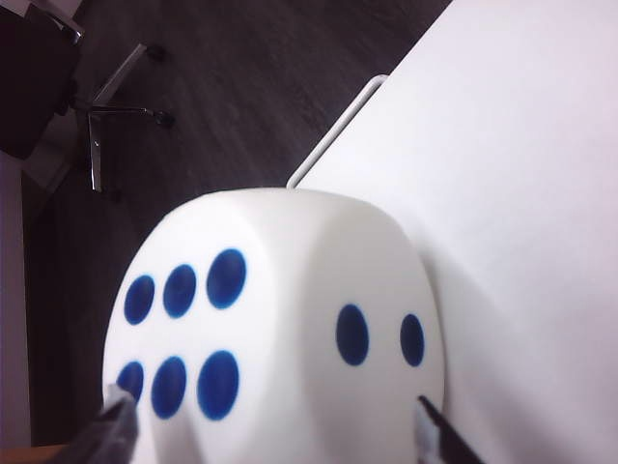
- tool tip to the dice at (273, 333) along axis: 0.012 m
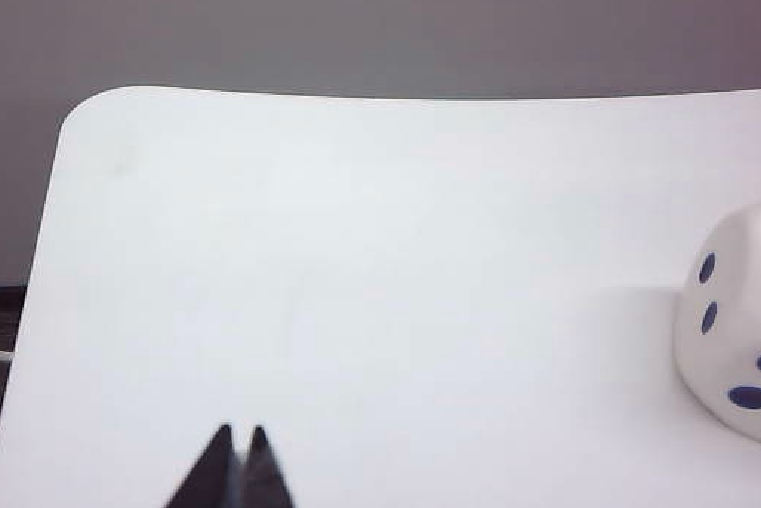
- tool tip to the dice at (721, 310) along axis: 0.164 m
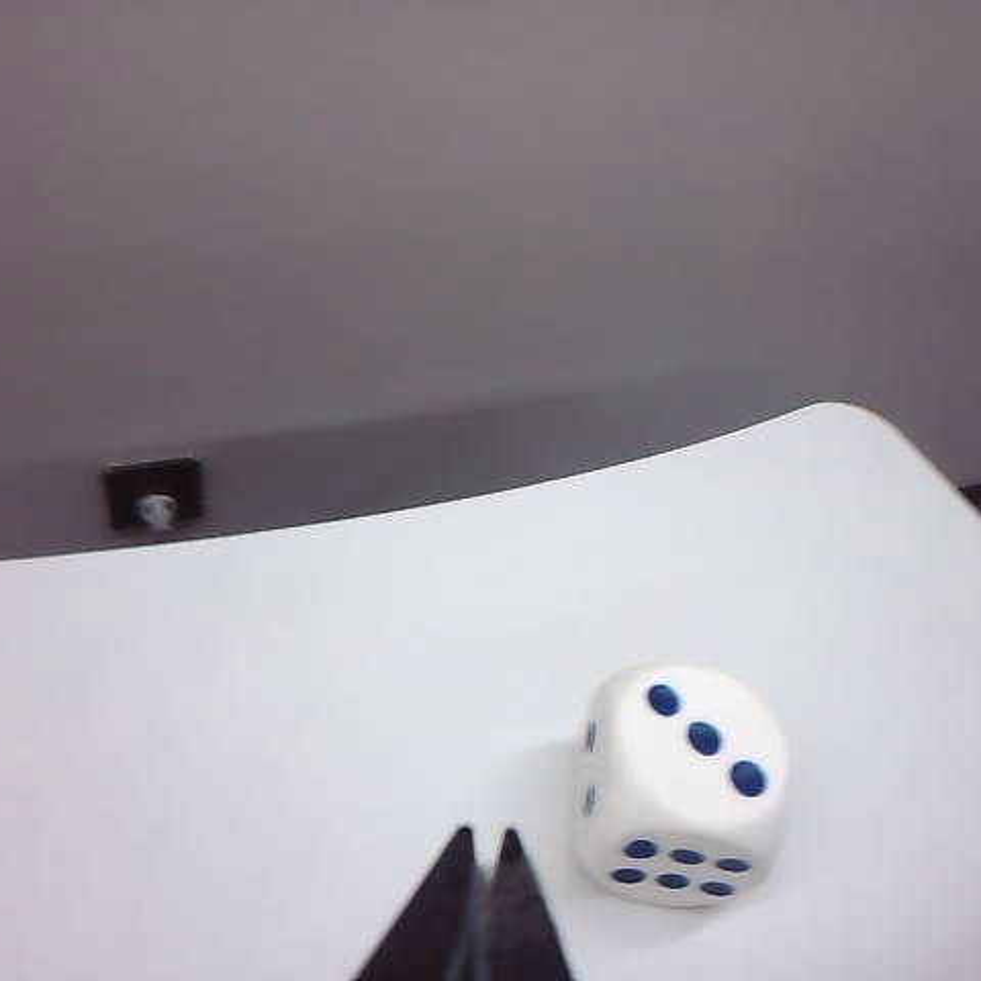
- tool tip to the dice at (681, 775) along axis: 0.218 m
